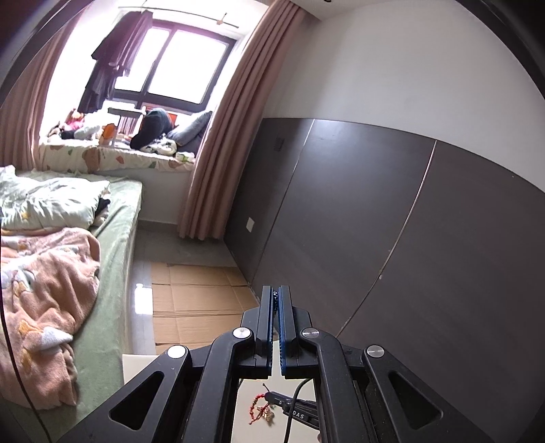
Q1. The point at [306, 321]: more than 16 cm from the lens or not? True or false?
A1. false

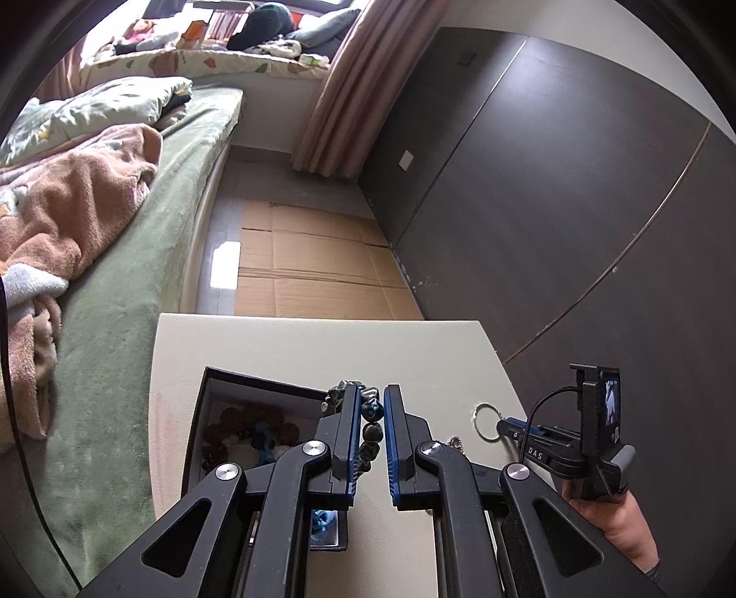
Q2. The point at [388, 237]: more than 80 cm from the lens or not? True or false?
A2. true

